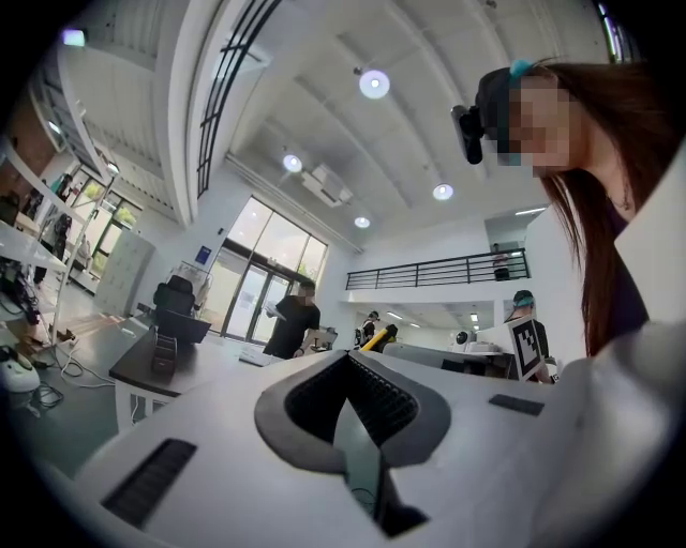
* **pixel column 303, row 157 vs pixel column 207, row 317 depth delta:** 0.98 m
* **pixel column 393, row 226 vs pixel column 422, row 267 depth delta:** 1.52 m
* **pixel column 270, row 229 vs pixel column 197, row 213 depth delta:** 1.78 m
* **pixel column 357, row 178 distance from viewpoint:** 5.02 m
